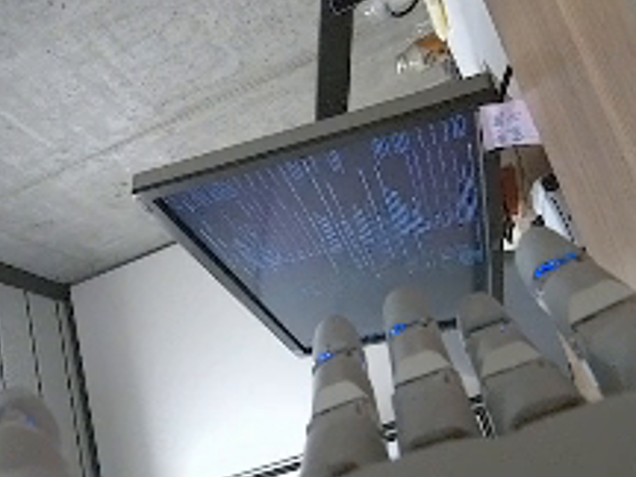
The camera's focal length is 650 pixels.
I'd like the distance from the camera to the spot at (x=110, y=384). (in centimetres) 246 cm.
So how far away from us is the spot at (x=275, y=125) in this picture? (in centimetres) 202 cm.
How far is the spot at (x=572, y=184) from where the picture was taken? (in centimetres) 51 cm.
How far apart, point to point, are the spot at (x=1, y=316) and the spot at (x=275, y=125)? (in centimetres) 114 cm.
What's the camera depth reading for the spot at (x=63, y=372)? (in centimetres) 239 cm.
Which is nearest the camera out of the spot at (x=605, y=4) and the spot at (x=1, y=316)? The spot at (x=605, y=4).
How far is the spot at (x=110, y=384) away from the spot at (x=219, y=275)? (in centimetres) 180 cm.
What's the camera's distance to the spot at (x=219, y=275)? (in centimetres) 87 cm.
